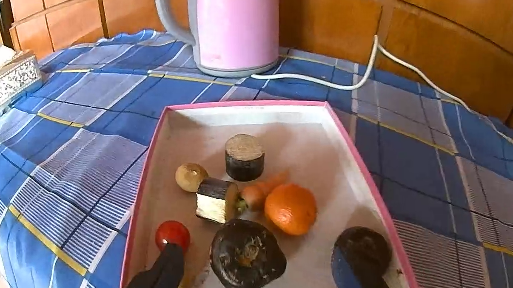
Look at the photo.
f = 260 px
Query: Suppose the smooth round orange fruit @ (291, 210) and the yellow-green fruit @ (189, 175) swapped spots. In the image, which side of the smooth round orange fruit @ (291, 210) would the yellow-green fruit @ (189, 175) then be on: left or right?
Result: right
Query: Which side of the yellow-green fruit @ (189, 175), right or left in the camera view, faces away from the smooth round orange fruit @ (291, 210)?
Result: left
